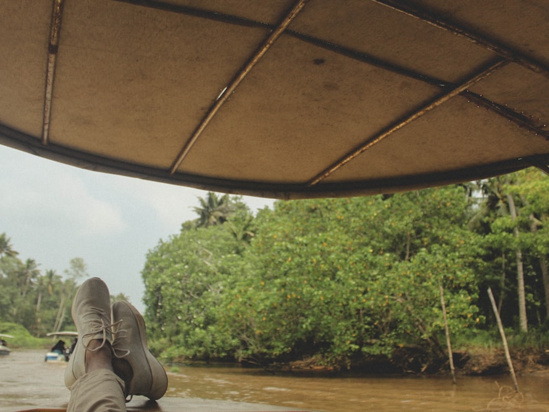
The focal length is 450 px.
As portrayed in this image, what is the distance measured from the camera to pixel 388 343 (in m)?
12.3

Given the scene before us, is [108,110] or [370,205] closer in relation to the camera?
[108,110]

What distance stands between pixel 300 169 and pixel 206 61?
1034mm

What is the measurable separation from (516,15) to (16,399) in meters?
6.78

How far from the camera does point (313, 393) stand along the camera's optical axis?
8680 millimetres

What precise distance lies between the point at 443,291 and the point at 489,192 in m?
9.10

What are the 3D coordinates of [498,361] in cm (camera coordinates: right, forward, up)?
(642, 1297, -446)

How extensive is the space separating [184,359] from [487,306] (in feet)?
42.8

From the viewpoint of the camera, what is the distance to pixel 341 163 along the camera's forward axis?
2357 millimetres

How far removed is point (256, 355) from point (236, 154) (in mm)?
15020

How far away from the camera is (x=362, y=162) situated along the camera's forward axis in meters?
2.38

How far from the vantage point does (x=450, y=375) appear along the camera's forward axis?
12.8 meters

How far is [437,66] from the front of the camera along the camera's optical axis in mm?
1566

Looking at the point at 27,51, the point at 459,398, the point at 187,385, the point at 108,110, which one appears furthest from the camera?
the point at 187,385

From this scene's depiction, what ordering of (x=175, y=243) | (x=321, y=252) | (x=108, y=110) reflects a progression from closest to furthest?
(x=108, y=110) → (x=321, y=252) → (x=175, y=243)

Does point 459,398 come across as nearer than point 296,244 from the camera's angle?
Yes

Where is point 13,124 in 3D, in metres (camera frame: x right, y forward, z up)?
(-1.13, 1.93, 0.35)

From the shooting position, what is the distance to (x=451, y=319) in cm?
1163

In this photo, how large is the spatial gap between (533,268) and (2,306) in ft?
170

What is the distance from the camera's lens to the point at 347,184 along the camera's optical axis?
2667 millimetres

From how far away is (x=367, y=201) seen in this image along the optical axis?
13381 mm

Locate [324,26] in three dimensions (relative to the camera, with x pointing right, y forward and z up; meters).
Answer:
(0.15, 1.37, 0.55)

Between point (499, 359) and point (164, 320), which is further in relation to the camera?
point (164, 320)
